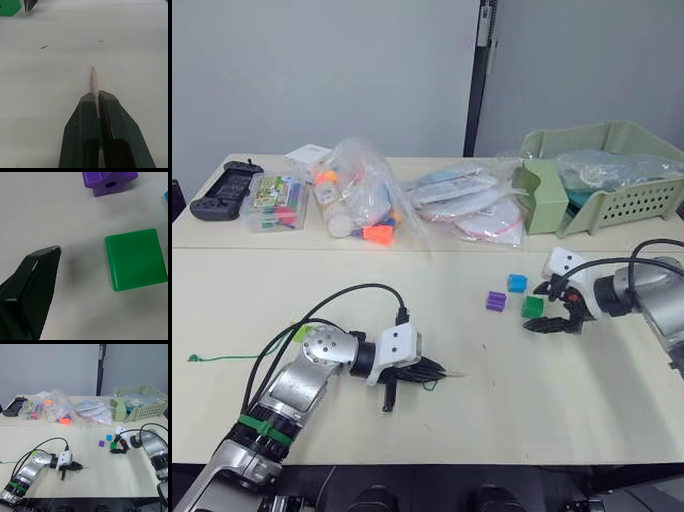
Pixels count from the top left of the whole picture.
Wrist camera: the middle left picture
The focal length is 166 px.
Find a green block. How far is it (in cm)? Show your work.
Position in the image: (136, 259)
Opposite edges: (129, 232), (140, 287)
Span in pixels = √((140 − 129)² + (287 − 232)²) = 56 px
Real span ≈ 3.0 cm
Distance from the camera = focal length × real span ÷ span in pixels = 166 × 3.0 ÷ 56 = 8.9 cm
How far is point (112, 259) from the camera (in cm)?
8.9
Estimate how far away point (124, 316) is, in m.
0.104
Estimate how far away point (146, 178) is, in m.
0.123
